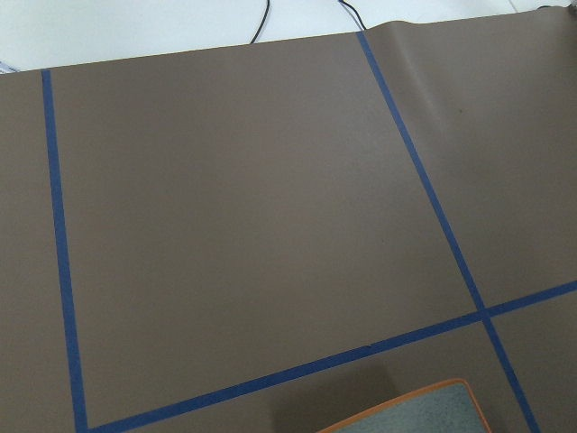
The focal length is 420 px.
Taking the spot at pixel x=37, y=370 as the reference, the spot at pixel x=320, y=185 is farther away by one hundred ten millimetres.
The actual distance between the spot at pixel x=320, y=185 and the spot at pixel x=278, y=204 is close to fifty-five millimetres.
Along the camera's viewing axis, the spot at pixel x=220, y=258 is four hundred thirty-one millimetres out.
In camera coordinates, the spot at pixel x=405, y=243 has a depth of four hundred sixty-six millimetres.
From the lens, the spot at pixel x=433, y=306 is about four hundred forty-three millimetres away.
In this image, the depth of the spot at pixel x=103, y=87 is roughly four hundred eighty-nine millimetres.
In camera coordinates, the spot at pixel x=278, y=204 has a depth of four hundred sixty-three millimetres.
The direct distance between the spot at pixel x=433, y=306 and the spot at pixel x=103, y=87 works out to four hundred forty-seven millimetres.
